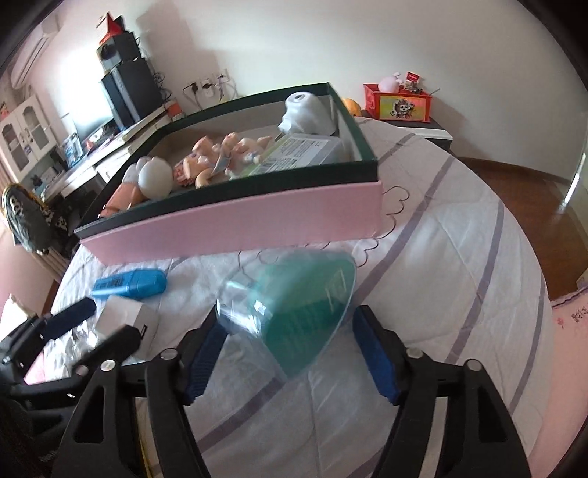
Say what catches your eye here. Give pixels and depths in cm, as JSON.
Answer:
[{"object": "teal translucent plastic bottle", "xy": [294, 305], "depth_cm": 8.0}]

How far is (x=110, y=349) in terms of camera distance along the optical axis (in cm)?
8.7

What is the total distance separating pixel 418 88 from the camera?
848 millimetres

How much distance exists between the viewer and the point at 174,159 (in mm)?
299

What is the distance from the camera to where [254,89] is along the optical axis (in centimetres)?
101.8

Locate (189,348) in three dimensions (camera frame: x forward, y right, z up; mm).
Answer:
(75, -38, -37)

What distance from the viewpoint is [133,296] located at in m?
0.150

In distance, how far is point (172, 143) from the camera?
30.8 cm

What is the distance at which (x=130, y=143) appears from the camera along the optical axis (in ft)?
2.508

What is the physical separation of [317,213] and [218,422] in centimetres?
13.4

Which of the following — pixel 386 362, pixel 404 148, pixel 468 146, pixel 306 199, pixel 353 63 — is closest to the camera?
pixel 386 362

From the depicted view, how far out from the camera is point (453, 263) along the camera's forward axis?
119mm

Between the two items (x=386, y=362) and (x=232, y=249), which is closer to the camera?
(x=386, y=362)

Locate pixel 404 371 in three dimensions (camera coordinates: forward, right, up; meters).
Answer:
(0.062, 0.039, -0.041)

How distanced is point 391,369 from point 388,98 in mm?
1182

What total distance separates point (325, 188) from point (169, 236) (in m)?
0.117

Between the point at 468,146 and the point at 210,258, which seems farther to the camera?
the point at 468,146

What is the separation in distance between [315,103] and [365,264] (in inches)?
7.30
